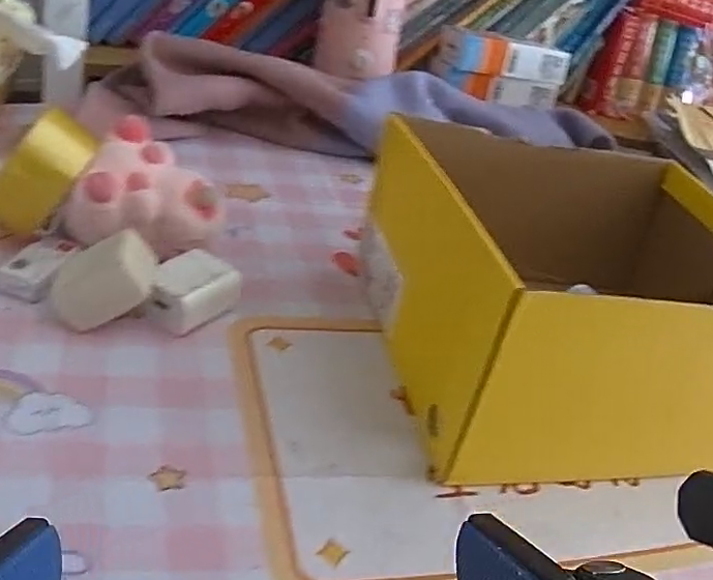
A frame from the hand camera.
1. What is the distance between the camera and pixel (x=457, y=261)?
0.39 m.
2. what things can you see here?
there's an open yellow box, a pink plush, a roll of yellow tape, a few small whitish blocks, a bunched-up cloth and a lot of books.
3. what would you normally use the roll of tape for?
it's normally used for sticking things together or sealing packages.
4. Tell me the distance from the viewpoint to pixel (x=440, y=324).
0.40 m.
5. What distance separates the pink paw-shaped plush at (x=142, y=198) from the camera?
0.47 m.
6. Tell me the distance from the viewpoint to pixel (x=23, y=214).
0.46 m.
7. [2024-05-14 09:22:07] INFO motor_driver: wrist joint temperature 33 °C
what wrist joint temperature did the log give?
the log gave 33 °C for the wrist joint.
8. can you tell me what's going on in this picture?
it shows a table with a pink and white checked cover, holding an open box, a plush toy and some small items, with books lined up behind.
